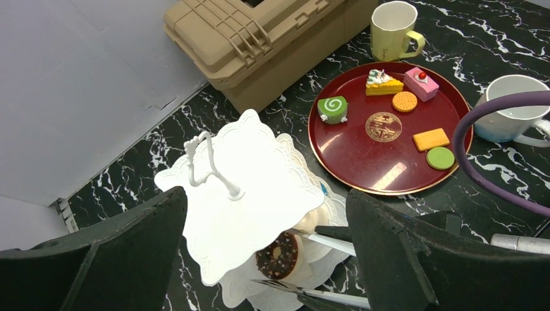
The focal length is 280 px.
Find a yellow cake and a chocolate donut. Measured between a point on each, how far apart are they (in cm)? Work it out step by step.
Yellow cake: pixel (382, 85), depth ≈ 57.5 cm
Chocolate donut: pixel (277, 256), depth ≈ 36.8 cm
Difference across the image ≈ 35.6 cm
Depth difference = 57.5 − 36.8 = 20.7 cm
Straight-line distance = √(difference across the image² + depth difference²) = √(35.6² + 20.7²) = 41.2 cm
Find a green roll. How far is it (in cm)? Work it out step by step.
Position in the image: (331, 106)
Edges: (319, 112), (347, 108)
Size in pixels = √((347 − 319)² + (112 − 108)²) = 28 px
Physical size ≈ 5.7 cm
Distance from the camera = focal length × physical size ÷ size in pixels = 280 × 5.7 ÷ 28 = 57.0 cm
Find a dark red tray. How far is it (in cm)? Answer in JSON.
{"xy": [382, 168], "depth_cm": 53.5}
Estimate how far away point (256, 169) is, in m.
0.316
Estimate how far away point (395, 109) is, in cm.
57.8
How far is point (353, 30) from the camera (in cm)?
65.8
